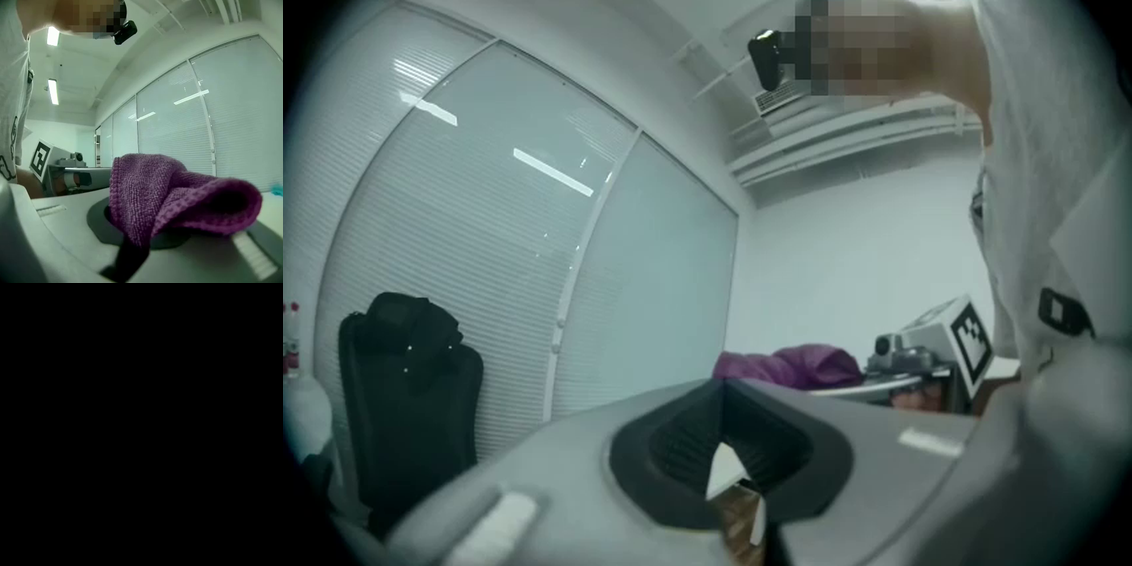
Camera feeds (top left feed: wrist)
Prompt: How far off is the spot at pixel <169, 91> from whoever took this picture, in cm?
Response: 113.7 centimetres

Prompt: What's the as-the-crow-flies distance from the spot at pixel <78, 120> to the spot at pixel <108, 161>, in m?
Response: 2.582 metres

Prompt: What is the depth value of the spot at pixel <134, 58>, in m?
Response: 1.810 metres

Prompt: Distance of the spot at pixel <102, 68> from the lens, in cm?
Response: 195.9 centimetres

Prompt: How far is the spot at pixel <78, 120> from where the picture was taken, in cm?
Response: 358.8 centimetres

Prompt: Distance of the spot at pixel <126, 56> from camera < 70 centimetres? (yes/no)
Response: No

